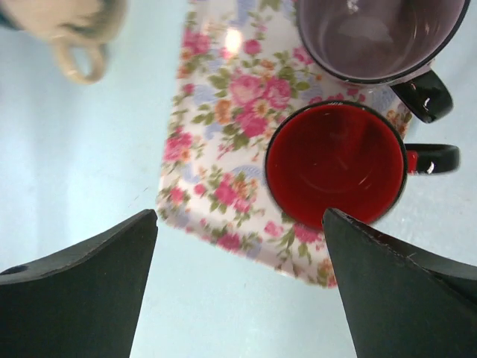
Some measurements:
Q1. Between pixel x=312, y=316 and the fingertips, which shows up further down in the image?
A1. pixel x=312, y=316

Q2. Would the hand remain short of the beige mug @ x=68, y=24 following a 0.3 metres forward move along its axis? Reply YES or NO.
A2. NO

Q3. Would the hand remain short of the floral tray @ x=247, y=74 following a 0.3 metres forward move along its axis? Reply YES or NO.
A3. NO

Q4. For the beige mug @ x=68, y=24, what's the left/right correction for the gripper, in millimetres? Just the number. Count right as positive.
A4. -155

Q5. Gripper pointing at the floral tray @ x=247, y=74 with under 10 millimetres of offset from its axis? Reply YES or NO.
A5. NO

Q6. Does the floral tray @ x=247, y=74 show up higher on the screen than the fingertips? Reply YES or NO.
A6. YES

